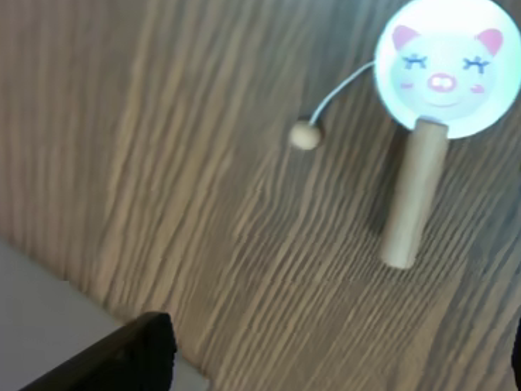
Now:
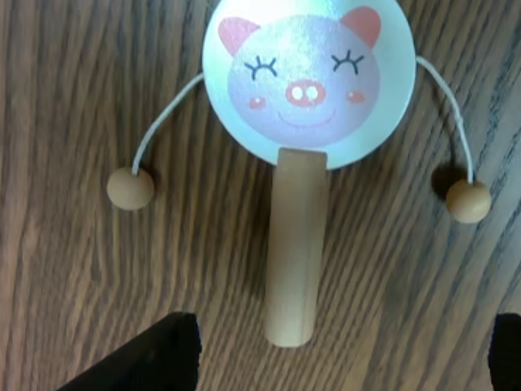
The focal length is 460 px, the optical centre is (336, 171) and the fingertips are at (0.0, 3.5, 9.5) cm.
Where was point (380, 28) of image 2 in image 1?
[502, 44]
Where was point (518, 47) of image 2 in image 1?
out of view
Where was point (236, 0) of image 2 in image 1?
[406, 15]
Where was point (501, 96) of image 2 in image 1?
out of view
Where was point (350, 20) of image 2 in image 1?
[482, 37]
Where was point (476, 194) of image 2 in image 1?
out of view
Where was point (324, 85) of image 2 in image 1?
[456, 78]
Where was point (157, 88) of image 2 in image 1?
[337, 69]
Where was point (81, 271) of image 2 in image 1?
[253, 193]
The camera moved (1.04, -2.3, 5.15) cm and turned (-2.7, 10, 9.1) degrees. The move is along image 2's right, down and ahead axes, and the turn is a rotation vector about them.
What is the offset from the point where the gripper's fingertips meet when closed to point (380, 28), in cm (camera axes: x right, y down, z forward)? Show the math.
In image 1: (502, 44)
Lens distortion: small
Corrected for the turn = (502, 44) rotated by (2.7, -10, -9.1) degrees = (395, 8)
Shift in y = 8 − 28 = -20 px
Pixels from centre = 8 − 171 = -163 px
Depth = (focal length × move down − pixels from centre × move ahead) / shift = (460 × (-2.3) − (-163) × 5.15) / (-20) = (-1058 − (-839.45)) / (-20) = -218.55 / (-20) = 10.9 cm
Right of the camera = (x − centre x) × depth / focal length = (380 − 336) × 10.9 / 460 = 1.0 cm
Down from the camera = (y − centre y) × depth / focal length = (28 − 171) × 10.9 / 460 = -3.4 cm
Offset = (right, down, depth) − fingertips = (1.0, -3.4, 10.9) − (0.0, 3.5, 9.5) = (1.0, -6.9, 1.4) cm
Between the fingers? no
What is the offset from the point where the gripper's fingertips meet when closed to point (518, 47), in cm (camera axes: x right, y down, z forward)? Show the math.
In image 1: out of view, so can't triangulate
Depth by eye ≈ 11.4 cm
Right of the camera = (x − centre x) × depth / focal length = (518 − 336) × 11.4 / 460 = 4.5 cm
Down from the camera = (y − centre y) × depth / focal length = (47 − 171) × 11.4 / 460 = -3.1 cm
Offset = (right, down, depth) − fingertips = (4.5, -3.1, 11.4) − (0.0, 3.5, 9.5) = (4.5, -6.6, 1.9) cm
Between the fingers? no
